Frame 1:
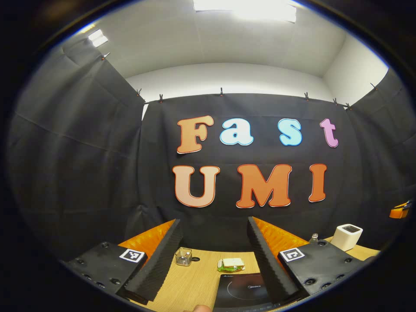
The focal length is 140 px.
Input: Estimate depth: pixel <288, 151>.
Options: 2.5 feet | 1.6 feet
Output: 2.5 feet
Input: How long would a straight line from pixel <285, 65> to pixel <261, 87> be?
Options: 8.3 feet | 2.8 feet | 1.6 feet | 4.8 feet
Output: 2.8 feet
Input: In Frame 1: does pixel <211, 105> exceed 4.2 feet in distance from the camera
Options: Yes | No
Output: No
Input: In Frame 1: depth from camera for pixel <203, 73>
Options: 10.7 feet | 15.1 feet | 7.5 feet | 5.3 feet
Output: 5.3 feet
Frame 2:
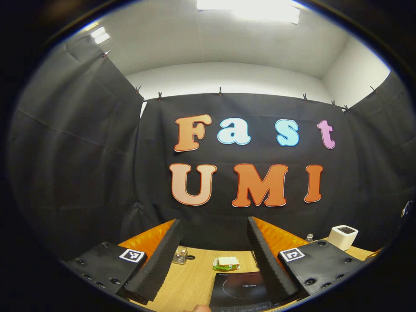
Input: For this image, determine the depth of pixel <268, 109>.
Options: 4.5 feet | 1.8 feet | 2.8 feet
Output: 2.8 feet
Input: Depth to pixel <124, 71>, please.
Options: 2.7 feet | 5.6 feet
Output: 5.6 feet
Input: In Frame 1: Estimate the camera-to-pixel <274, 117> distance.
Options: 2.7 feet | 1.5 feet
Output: 2.7 feet
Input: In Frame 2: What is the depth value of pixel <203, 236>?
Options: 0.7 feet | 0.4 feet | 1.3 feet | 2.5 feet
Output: 2.5 feet
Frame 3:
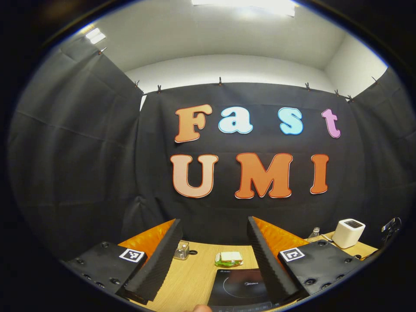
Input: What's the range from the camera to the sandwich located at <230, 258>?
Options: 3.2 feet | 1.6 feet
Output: 1.6 feet
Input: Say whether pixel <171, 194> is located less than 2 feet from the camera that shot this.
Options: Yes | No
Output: No
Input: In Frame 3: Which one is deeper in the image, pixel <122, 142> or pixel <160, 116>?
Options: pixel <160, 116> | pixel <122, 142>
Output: pixel <160, 116>
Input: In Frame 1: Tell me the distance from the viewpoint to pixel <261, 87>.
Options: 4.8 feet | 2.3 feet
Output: 4.8 feet
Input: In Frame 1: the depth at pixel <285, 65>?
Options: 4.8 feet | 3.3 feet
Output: 4.8 feet
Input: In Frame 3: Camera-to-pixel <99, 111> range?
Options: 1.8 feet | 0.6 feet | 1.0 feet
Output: 1.8 feet
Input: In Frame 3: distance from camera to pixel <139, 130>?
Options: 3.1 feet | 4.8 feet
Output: 3.1 feet
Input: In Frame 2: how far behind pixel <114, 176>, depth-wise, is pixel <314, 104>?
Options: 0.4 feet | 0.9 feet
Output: 0.4 feet
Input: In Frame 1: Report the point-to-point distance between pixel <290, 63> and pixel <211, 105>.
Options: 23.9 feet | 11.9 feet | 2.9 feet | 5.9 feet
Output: 5.9 feet
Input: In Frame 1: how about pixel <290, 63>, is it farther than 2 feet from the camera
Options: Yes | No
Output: Yes
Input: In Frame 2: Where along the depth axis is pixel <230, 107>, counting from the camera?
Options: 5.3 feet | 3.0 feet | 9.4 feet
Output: 3.0 feet
